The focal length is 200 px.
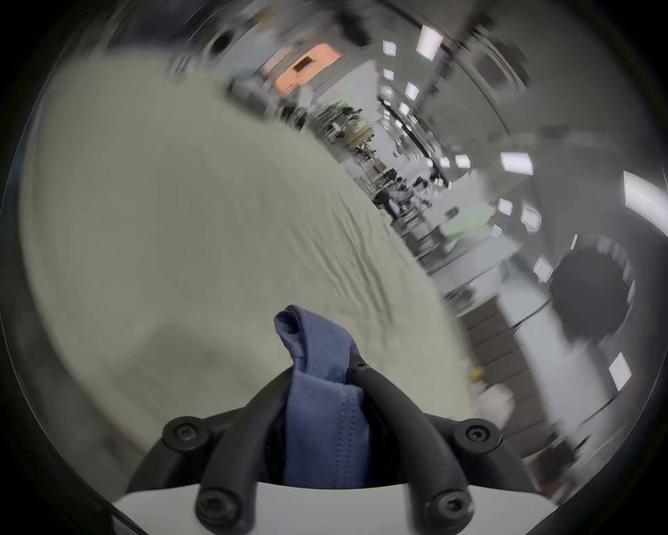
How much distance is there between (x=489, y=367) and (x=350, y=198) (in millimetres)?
1231

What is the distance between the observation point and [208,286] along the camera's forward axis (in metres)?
0.171

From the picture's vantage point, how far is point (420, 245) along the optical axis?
4.802 m

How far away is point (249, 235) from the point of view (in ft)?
0.825

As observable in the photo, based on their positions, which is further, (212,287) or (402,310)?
(402,310)

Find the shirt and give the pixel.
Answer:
[318,348]

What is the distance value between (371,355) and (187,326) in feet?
0.879

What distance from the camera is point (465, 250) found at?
327.4cm

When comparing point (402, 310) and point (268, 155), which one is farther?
point (402, 310)

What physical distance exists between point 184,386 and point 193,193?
22.6 cm

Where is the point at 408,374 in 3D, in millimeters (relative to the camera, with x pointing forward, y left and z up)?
(347, -152, -218)

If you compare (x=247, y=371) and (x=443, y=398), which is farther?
(x=443, y=398)

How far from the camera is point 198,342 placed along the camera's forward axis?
0.135 meters

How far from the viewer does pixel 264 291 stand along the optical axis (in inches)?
8.79

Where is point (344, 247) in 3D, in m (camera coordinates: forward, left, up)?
(0.464, -0.024, 0.048)

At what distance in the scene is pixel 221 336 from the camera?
0.155m

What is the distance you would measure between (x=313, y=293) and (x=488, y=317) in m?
1.394

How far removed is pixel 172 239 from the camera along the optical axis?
15.8 centimetres
